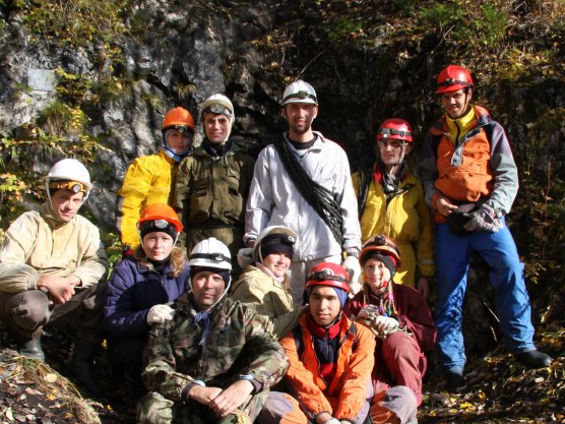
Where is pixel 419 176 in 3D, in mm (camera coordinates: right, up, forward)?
(1370, 354, 6493)

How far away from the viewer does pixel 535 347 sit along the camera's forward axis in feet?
19.1

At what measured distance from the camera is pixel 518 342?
5.77 m

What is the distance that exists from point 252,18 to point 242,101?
5.39 feet

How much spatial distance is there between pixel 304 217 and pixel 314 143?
693 mm

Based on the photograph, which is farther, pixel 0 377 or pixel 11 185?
pixel 11 185

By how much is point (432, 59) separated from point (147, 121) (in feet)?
13.1

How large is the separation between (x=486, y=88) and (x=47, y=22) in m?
5.96

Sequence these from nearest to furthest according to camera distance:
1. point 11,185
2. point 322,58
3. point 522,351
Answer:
1. point 522,351
2. point 11,185
3. point 322,58

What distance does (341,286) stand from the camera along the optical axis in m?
4.93

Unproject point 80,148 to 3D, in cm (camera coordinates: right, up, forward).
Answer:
(-260, 81, 850)

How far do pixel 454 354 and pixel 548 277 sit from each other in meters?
1.66

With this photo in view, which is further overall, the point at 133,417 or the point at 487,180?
the point at 487,180

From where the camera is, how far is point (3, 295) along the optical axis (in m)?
5.17

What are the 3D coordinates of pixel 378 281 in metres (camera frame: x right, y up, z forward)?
(0.81, -0.58, 5.43)

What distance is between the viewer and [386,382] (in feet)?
17.0

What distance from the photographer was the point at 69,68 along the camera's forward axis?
898cm

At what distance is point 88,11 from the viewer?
953 cm

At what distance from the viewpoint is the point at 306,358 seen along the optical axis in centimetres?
494

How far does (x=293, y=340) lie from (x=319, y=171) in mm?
1696

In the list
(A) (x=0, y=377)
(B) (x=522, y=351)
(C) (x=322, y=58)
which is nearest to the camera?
(A) (x=0, y=377)

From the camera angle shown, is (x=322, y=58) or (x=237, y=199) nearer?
(x=237, y=199)

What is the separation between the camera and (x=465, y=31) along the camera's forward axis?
8764mm
